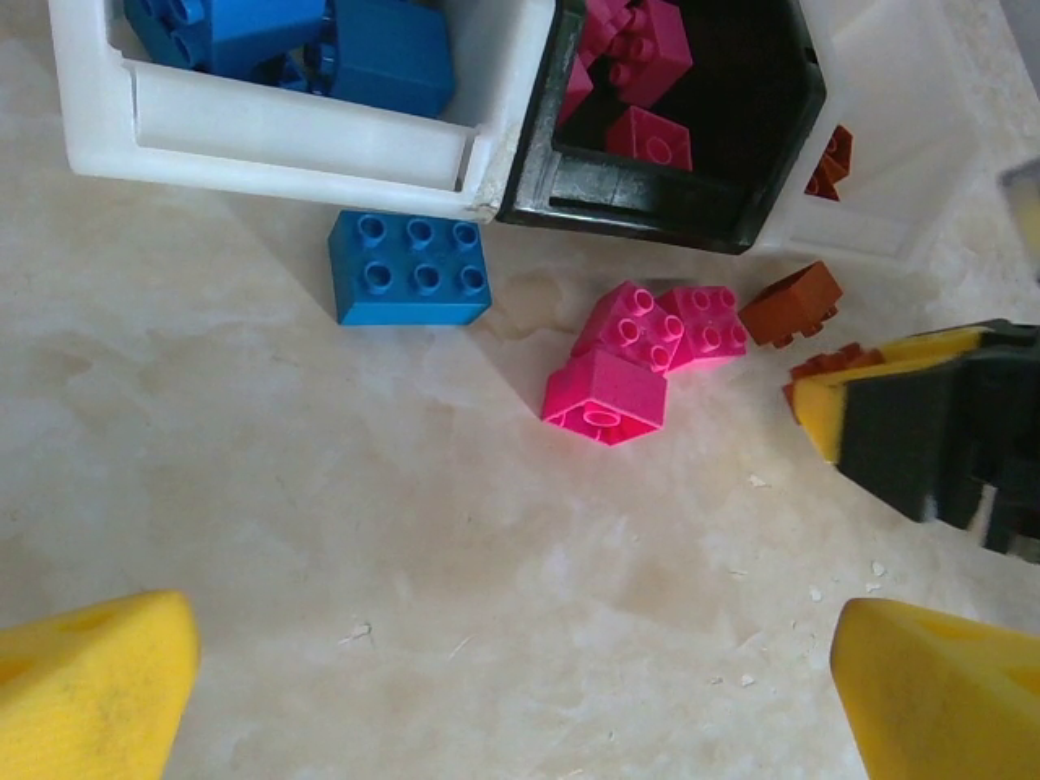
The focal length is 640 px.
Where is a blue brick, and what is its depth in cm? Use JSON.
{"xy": [407, 268], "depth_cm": 20.3}
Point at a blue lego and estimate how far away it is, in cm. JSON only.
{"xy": [381, 56], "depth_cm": 20.3}
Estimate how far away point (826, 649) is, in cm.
27.0
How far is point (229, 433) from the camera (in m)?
0.184
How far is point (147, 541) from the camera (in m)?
0.168
